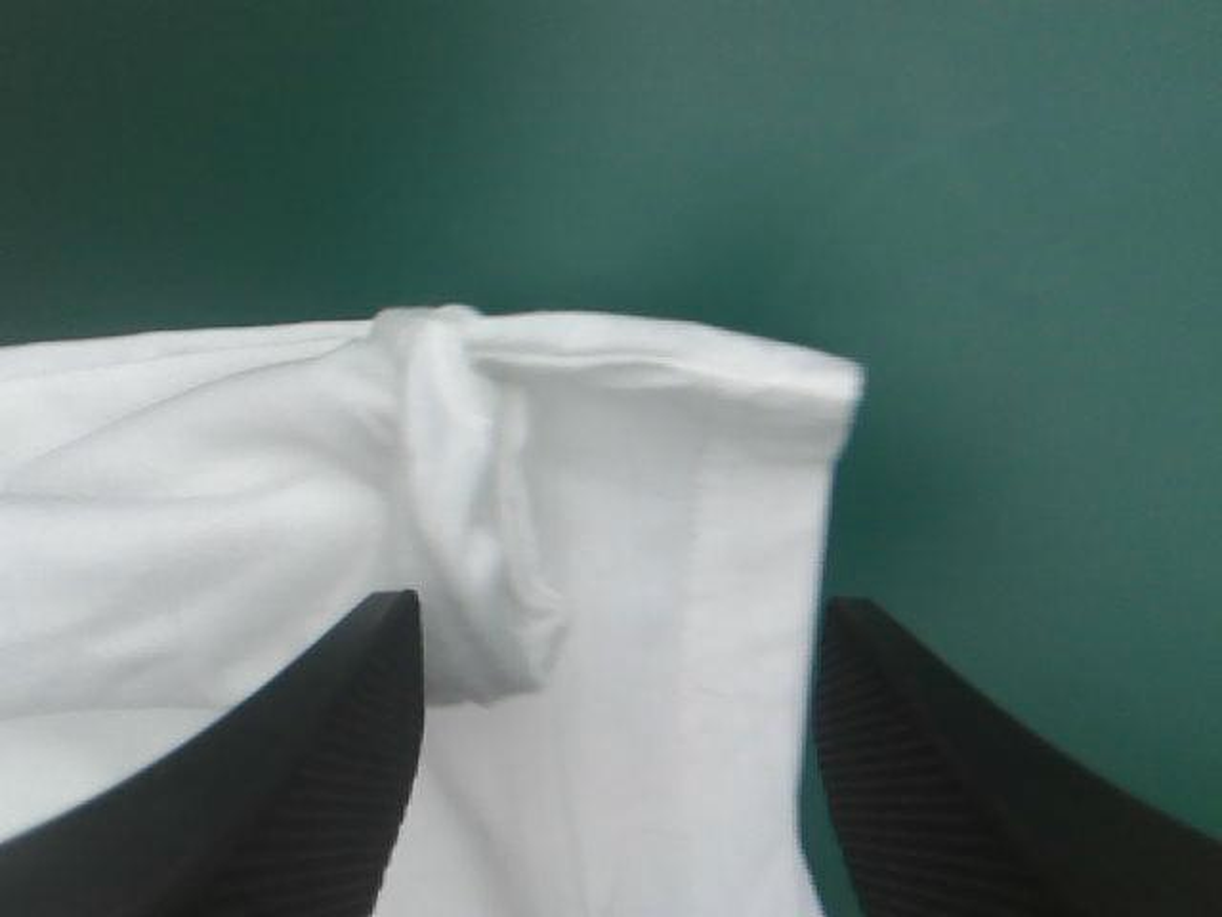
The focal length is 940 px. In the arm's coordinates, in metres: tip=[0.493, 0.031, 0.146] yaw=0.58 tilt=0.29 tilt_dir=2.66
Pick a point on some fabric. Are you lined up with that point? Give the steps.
Fabric: pixel (592, 488)
Going straight down, the gripper lands at: (659, 550)
Gap right in the image ≈ -0.013 m
Gap up in the image ≈ 0.012 m
Image right, in the arm's axes = (cos(yaw), sin(yaw)) = (cos(0.58), sin(0.58)) = (0.836, 0.548)
Image up, in the arm's axes = (-sin(yaw), cos(yaw)) = (-0.548, 0.836)
Move = gap right × image right + gap up × image up = -0.013 × (0.836, 0.548) + 0.012 × (-0.548, 0.836) = (-0.017, 0.003) m
Target = tip + move = (0.493, 0.031) + (-0.017, 0.003) = (0.476, 0.034) m
Length of the move = √((-0.017)² + 0.003²) = 0.017 m
Lined up (within 0.02 m)? 0.017 < 0.02, so yes
